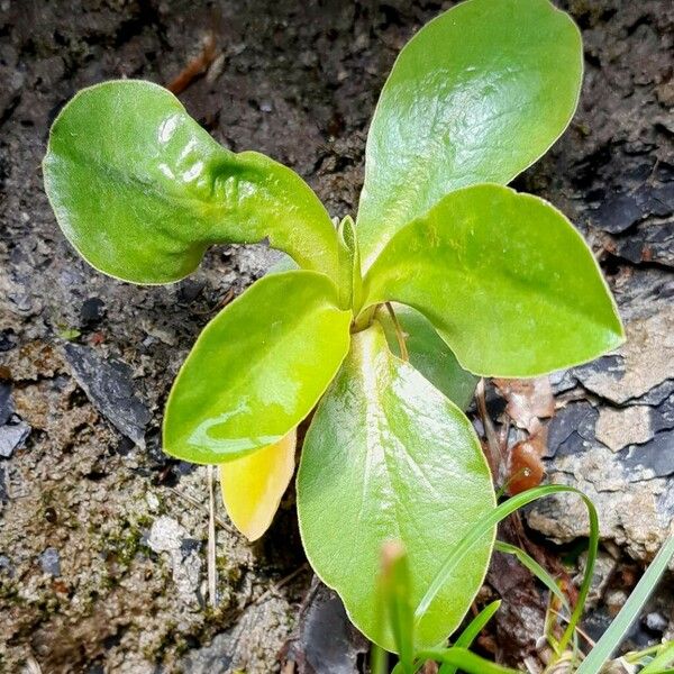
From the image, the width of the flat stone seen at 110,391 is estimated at 10 mm.
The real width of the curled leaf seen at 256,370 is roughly 23 mm.
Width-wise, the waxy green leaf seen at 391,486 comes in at 34 mm.
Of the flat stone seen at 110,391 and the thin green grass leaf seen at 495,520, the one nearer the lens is the thin green grass leaf.
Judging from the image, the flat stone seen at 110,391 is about 26 mm long.
